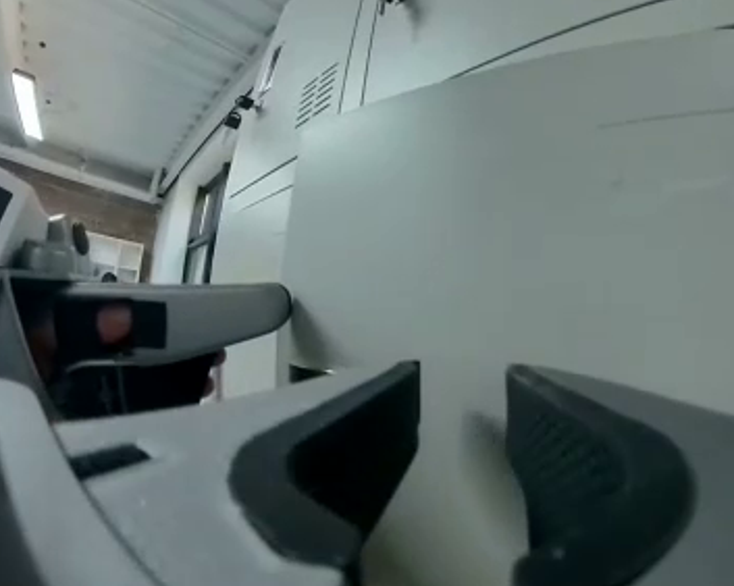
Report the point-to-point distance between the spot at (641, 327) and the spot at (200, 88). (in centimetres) 304.0 cm
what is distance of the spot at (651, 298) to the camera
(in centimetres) 8.9 cm
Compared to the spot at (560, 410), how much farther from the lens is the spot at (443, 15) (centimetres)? 10.2 cm
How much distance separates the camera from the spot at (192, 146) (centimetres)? 283.7 cm
